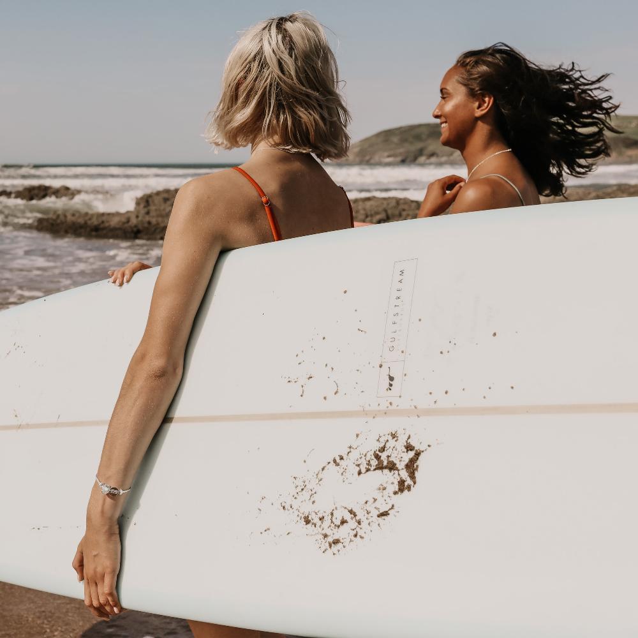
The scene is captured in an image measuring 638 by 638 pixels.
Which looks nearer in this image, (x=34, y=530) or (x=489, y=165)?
(x=34, y=530)

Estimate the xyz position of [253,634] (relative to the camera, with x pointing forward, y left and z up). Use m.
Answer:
(1.72, 0.15, -0.74)

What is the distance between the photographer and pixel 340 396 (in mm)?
1584

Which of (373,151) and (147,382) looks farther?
(373,151)

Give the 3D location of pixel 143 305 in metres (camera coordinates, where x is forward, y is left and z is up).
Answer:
(2.00, 0.48, 0.04)

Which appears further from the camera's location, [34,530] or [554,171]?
[554,171]

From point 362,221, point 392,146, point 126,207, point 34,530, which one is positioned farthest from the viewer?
point 392,146

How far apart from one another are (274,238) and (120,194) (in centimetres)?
2250

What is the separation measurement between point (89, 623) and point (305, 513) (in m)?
1.26

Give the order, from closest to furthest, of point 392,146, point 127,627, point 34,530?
point 34,530, point 127,627, point 392,146

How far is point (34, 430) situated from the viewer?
2.09m

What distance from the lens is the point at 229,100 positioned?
166 cm

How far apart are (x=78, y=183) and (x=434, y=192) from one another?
2699 centimetres

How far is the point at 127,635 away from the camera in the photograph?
2.31 metres

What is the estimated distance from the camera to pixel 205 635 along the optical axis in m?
1.69

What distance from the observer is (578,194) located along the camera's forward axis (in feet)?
47.5

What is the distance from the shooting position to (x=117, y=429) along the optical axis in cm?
155

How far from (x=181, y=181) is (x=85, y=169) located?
45.8ft

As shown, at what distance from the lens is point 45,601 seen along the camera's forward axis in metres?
2.47

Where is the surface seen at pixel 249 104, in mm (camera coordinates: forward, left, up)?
(1645, 157, 482)

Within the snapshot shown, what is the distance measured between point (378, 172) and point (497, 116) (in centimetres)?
2407

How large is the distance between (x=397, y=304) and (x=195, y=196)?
1.60ft

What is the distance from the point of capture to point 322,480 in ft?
5.00
